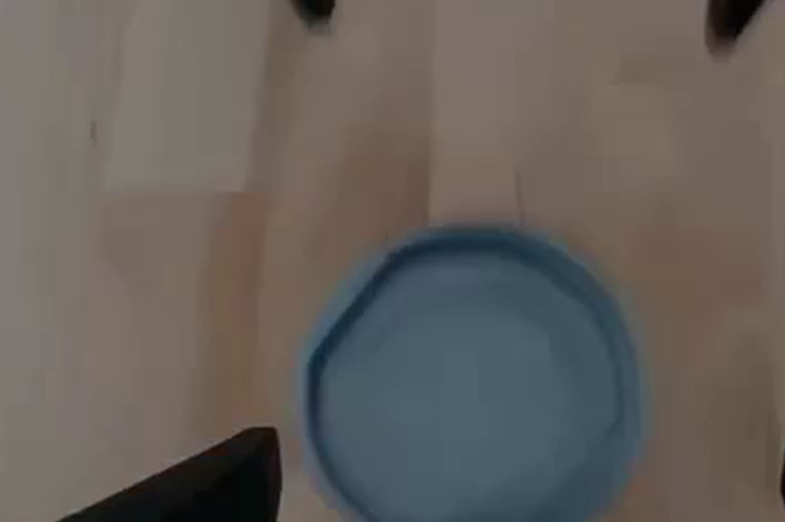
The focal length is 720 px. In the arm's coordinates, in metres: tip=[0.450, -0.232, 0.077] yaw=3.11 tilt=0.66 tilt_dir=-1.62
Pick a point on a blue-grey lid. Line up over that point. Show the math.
Blue-grey lid: at (470, 377)
Where the gripper would land: (536, 492)
Offset right in the picture ≈ -0.013 m
Offset up in the picture ≈ 0.022 m
Picture right, in the arm's axes = (cos(yaw), sin(yaw)) = (cos(3.11), sin(3.11)) = (-1.000, 0.032)
Picture up, in the arm's axes = (-sin(yaw), cos(yaw)) = (-0.032, -1.000)
Move = offset right · picture right + offset up · picture up = -0.013 · (-1.000, 0.032) + 0.022 · (-0.032, -1.000) = (0.012, -0.022) m
Goal = tip + move = (0.450, -0.232) + (0.012, -0.022) = (0.462, -0.254) m
Length of the move = √(0.012² + (-0.022)²) = 0.025 m
Lined up before the move (within 0.02 m)? 0.025 ≥ 0.02, so no
